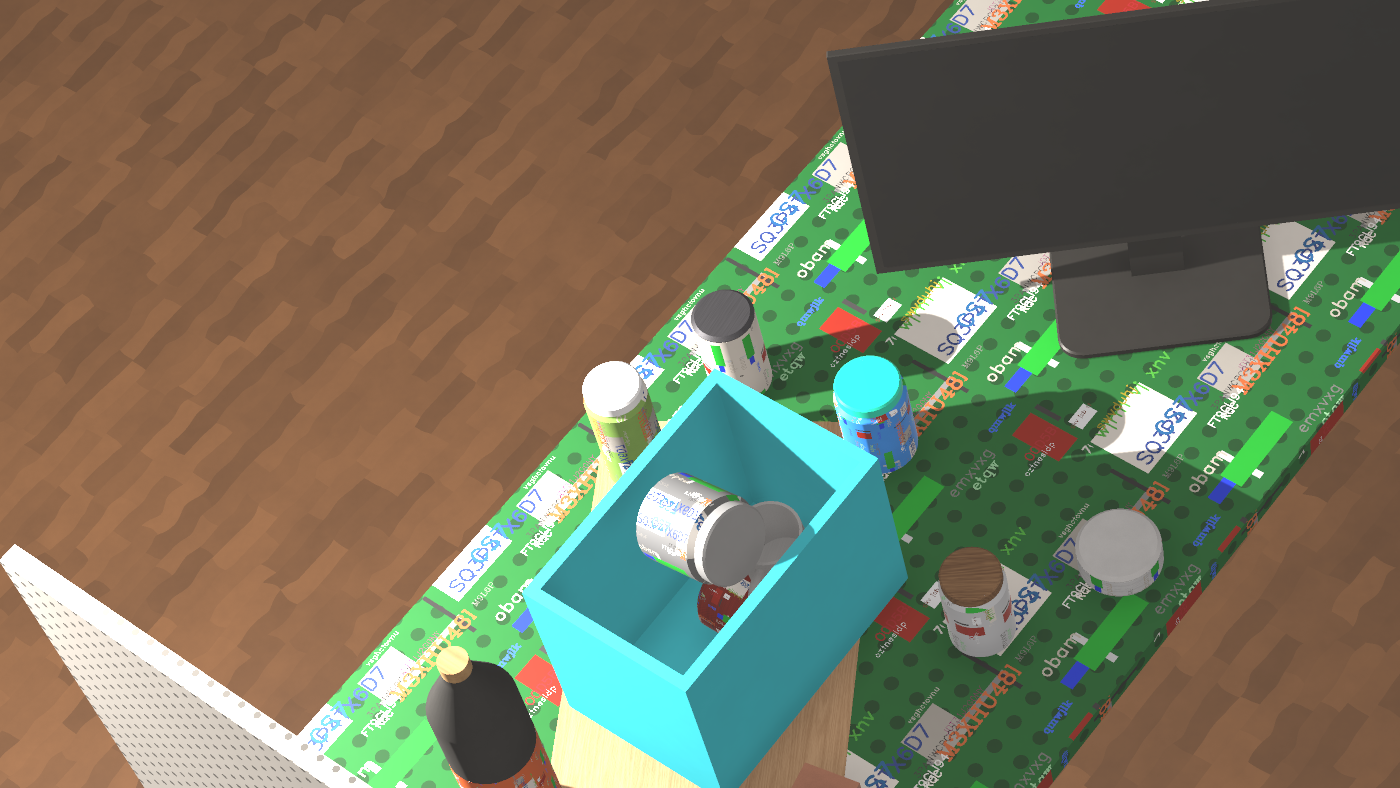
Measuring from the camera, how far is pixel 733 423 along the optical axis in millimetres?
3557

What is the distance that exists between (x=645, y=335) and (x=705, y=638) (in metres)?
1.44

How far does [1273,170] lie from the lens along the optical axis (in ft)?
11.78

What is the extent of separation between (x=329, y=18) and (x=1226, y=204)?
7.002 ft

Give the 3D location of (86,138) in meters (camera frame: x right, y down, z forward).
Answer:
(-0.915, -0.381, 5.384)

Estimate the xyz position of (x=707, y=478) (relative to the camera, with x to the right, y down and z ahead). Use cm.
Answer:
(0.7, 8.4, 357.9)

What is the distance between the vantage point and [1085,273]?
376.1cm

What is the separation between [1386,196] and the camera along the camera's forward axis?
142.95 inches

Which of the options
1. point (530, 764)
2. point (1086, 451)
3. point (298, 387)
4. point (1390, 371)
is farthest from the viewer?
point (298, 387)

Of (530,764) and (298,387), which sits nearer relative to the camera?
(530,764)

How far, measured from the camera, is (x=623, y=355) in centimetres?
498.4

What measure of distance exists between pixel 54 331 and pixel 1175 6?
2277 millimetres

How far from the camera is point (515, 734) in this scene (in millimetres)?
3337

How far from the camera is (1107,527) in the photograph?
11.659 ft

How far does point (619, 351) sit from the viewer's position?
4.99m

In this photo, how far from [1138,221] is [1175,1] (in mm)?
403

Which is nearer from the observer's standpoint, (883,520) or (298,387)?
(883,520)
